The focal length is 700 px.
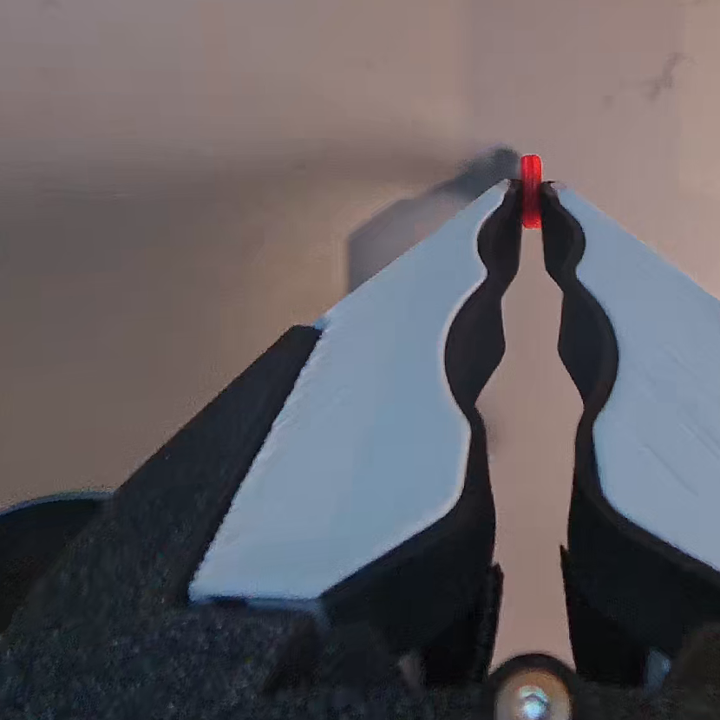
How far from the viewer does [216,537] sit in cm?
7.7

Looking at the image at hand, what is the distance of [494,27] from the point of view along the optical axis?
14.2 centimetres

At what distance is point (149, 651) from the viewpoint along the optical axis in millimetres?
70

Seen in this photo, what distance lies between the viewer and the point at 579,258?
0.341 feet

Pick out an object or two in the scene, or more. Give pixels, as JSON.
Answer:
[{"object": "tiny red pin", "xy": [531, 190]}]

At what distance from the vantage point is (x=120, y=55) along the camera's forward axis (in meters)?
0.16
